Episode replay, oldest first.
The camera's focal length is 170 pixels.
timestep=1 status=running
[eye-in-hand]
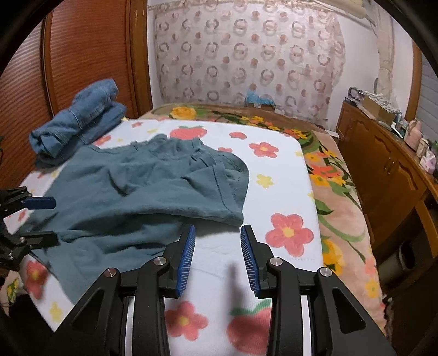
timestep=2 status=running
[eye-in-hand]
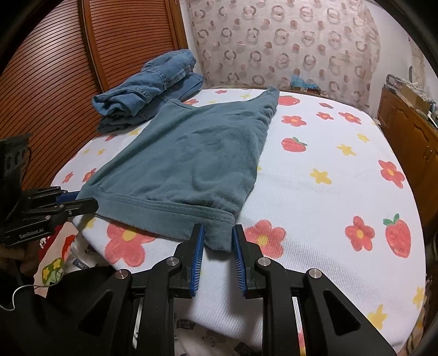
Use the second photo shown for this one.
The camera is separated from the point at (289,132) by 0.2 m.
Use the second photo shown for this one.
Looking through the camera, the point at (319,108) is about 0.3 m away.
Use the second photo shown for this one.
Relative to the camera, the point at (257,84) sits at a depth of 1.7 m.
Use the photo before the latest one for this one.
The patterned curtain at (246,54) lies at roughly 1.4 m from the camera.
